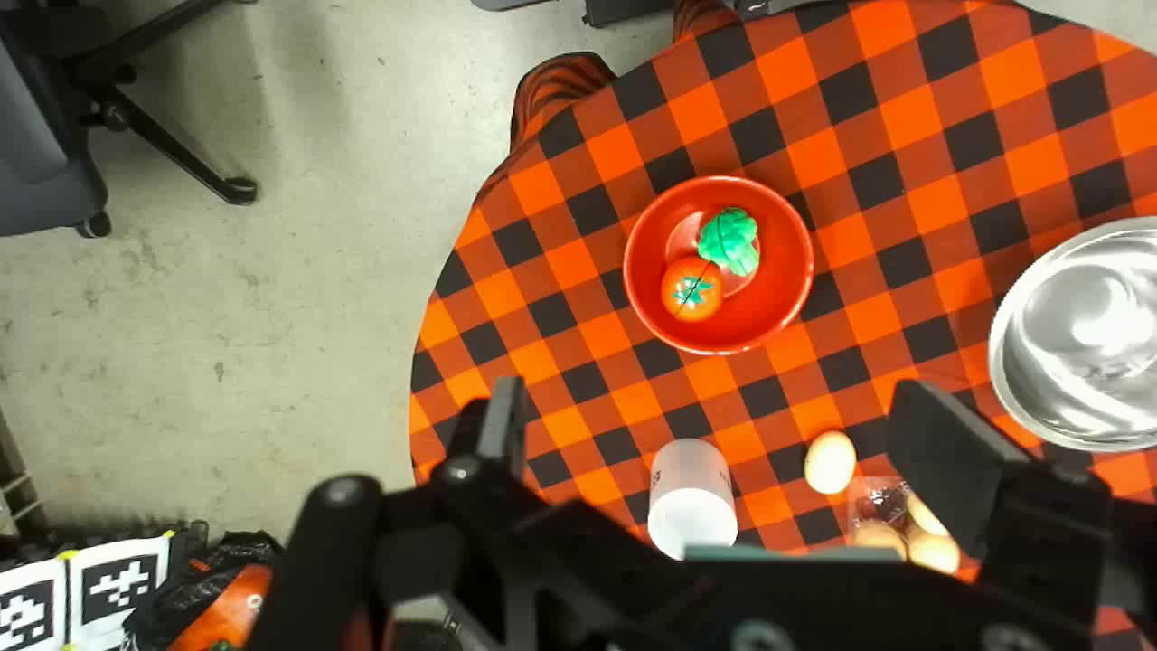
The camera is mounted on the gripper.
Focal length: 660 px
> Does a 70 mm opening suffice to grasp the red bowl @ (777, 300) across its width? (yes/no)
No.
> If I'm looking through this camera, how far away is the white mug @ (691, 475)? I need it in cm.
64.7 cm.
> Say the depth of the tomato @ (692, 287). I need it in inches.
24.9 in.
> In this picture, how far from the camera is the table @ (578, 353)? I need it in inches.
27.9 in.
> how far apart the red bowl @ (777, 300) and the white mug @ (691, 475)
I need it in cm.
18.8 cm.
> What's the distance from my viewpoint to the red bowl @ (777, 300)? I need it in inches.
24.4 in.
